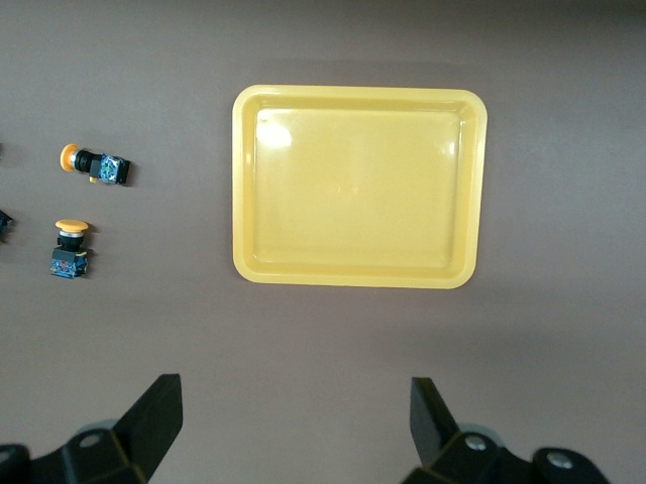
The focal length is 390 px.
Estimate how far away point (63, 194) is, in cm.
56.6
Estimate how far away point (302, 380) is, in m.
0.59
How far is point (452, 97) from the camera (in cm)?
50.8
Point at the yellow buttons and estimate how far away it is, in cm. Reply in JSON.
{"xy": [97, 164], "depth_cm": 53.0}
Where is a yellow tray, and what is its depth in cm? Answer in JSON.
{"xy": [359, 188], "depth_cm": 55.0}
